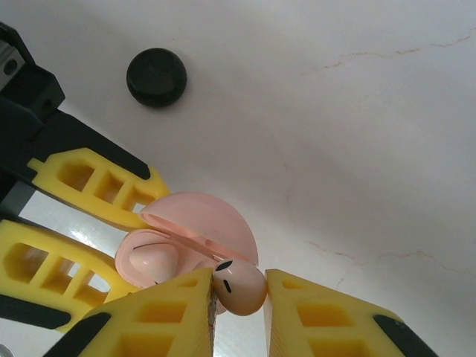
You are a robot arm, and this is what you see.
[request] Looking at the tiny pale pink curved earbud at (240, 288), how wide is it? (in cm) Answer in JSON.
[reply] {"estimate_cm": 1.7}
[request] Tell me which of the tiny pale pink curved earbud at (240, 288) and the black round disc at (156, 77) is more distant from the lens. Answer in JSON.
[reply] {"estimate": "black round disc"}
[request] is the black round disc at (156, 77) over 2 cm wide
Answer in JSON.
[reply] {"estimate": true}
